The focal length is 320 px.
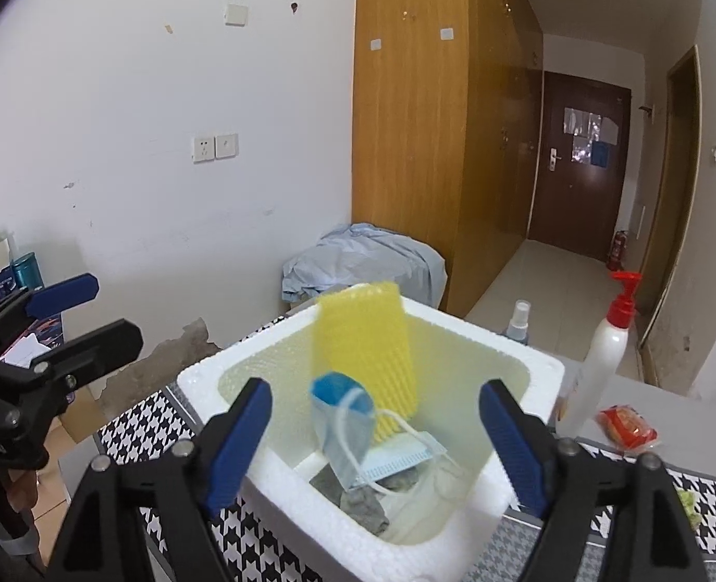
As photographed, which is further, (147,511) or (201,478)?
(147,511)

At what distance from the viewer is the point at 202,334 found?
1137 millimetres

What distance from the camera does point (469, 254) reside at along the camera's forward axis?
1.613 m

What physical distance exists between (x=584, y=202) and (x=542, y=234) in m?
0.671

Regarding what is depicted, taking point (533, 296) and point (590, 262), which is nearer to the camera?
point (533, 296)

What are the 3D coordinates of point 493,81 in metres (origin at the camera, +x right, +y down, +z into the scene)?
(0.685, -1.094, 1.285)

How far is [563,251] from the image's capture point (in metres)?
3.051

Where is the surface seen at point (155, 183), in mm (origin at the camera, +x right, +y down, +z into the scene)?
(-652, -344, 833)

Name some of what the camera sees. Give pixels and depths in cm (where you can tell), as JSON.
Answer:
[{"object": "grey cloth", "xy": [364, 508], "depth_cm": 19.3}, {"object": "blue face mask", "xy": [354, 432]}, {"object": "white pump bottle", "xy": [599, 364], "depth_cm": 23.6}, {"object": "white foam box", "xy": [426, 574]}, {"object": "small spray bottle", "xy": [518, 325], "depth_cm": 31.7}, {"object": "yellow foam net", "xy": [369, 354]}]

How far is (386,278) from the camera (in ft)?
3.986

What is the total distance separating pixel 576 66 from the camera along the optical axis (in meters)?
2.208

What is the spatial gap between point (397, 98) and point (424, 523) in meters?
1.504

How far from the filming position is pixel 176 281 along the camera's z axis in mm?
1006

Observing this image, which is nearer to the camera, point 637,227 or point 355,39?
point 355,39

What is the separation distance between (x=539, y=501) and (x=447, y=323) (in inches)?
6.58

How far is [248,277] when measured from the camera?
1.269m

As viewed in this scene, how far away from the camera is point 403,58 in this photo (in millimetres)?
1152

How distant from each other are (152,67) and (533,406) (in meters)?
1.173
